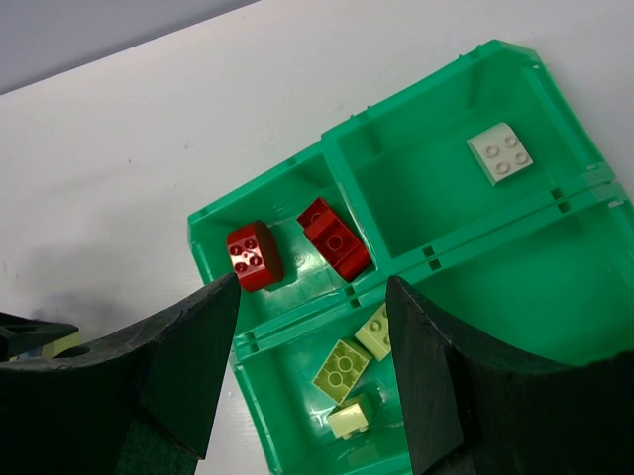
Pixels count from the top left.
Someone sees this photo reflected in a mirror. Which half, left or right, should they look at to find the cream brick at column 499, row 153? left
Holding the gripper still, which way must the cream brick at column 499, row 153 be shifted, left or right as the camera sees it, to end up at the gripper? left
